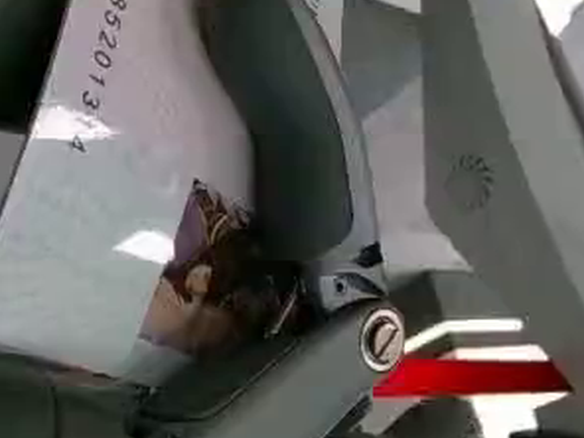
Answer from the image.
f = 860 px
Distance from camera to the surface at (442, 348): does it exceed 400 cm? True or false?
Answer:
False
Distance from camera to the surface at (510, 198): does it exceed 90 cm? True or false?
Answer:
True
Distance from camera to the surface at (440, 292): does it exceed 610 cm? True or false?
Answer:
False
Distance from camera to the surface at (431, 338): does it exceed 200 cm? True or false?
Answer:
True
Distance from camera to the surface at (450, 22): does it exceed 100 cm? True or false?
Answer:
True
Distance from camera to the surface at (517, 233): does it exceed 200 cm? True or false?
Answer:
False
